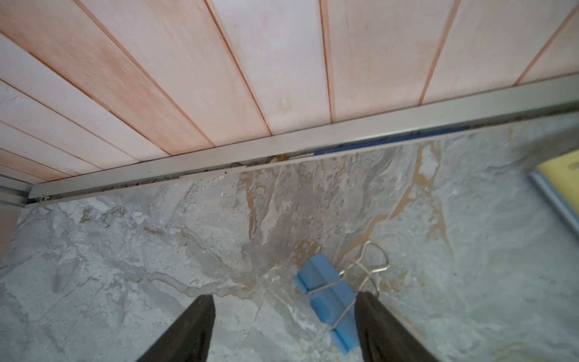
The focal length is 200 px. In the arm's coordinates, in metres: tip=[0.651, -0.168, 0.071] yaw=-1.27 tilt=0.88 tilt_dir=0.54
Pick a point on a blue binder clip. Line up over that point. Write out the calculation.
Blue binder clip: pixel (320, 282)
Where the gripper would land: (302, 292)
Gap right in the picture ≈ 0.012 m
Gap up in the picture ≈ 0.006 m
Picture right, in the arm's axes = (cos(yaw), sin(yaw)) = (cos(-1.27), sin(-1.27)) = (0.296, -0.955)
Picture up, in the arm's axes = (-sin(yaw), cos(yaw)) = (0.955, 0.296)
Move = gap right · picture right + gap up · picture up = 0.012 · (0.296, -0.955) + 0.006 · (0.955, 0.296) = (0.009, -0.010) m
Target = tip + move = (0.651, -0.168) + (0.009, -0.010) = (0.660, -0.178) m
Length of the move = √(0.009² + (-0.010)²) = 0.013 m
Lined up before the move (within 0.02 m)? 0.013 < 0.02, so yes
